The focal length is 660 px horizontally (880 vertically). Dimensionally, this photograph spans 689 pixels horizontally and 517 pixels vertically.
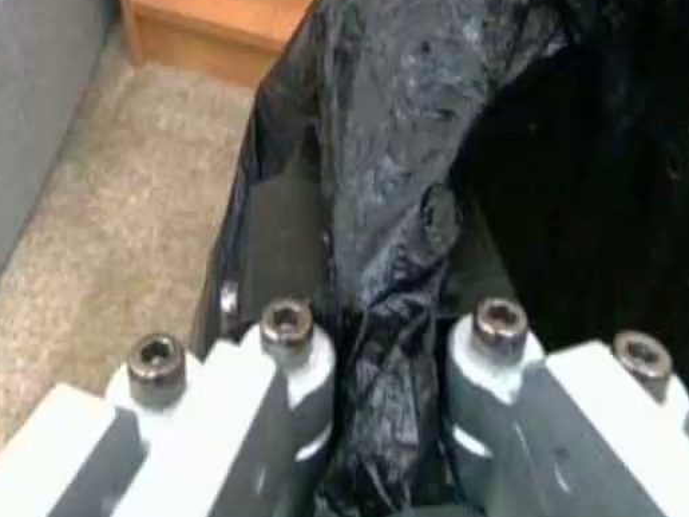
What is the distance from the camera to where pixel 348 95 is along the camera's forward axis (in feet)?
0.356

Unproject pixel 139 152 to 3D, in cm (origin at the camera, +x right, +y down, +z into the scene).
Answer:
(-20.8, -8.1, 64.5)

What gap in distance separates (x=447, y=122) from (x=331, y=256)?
0.024 m

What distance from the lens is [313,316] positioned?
0.319 feet

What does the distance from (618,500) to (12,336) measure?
0.557m

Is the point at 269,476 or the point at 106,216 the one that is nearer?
the point at 269,476

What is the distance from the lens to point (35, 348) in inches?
20.98

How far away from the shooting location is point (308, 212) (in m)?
0.113

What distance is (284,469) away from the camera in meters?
0.088

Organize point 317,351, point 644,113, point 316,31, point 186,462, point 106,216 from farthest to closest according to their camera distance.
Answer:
point 106,216, point 644,113, point 316,31, point 317,351, point 186,462

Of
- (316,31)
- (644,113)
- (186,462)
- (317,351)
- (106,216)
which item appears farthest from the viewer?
(106,216)

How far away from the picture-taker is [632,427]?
0.076 metres

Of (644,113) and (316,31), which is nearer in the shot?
(316,31)

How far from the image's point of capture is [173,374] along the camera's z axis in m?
0.087

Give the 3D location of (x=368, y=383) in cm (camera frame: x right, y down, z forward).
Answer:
(0.3, 1.3, 9.4)

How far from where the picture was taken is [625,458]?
7.2cm

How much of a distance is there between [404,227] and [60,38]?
1.925 feet

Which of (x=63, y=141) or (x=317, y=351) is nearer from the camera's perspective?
(x=317, y=351)

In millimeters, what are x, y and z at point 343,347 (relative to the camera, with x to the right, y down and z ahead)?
(0, 9, 96)

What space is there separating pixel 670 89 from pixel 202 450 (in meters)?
0.135

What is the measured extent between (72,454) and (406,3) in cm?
7.4

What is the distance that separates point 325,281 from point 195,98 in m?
0.619

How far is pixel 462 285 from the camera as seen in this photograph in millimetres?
102
